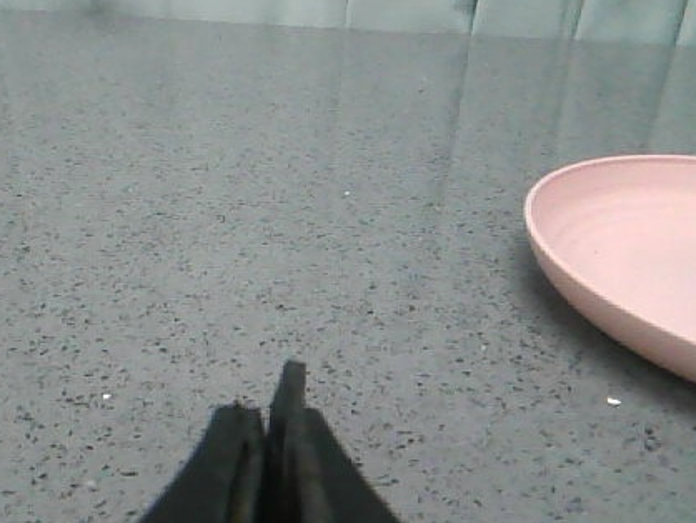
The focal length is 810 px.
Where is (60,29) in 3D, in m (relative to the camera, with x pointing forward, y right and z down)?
(0.685, -0.245, -0.198)

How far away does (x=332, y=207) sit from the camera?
39.3 cm

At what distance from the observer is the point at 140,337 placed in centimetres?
27.7

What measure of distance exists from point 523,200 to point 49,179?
0.777 ft

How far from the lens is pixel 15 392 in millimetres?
243

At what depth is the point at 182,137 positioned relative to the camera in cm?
46.8

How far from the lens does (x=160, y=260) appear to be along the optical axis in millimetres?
328

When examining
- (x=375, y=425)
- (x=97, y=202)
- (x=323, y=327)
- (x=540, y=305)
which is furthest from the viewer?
(x=97, y=202)

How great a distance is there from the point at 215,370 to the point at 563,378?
115mm

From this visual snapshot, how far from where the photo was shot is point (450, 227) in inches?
15.02

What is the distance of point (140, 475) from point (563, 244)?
8.37 inches

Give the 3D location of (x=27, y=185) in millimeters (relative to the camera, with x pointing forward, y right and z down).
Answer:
(387, -155, -37)

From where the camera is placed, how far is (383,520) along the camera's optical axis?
0.281ft

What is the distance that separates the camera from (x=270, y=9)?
2.457 feet

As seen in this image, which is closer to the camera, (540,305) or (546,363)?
(546,363)

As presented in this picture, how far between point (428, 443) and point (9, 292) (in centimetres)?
16.5

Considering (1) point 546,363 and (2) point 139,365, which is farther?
(1) point 546,363

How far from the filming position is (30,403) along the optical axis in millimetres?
239

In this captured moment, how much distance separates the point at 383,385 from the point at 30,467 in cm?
11.0

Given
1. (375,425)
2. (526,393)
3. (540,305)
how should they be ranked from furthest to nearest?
(540,305), (526,393), (375,425)

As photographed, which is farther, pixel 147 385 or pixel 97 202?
pixel 97 202

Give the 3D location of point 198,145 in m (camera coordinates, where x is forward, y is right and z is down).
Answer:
(0.456, -0.084, -0.065)

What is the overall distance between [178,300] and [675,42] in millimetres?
652
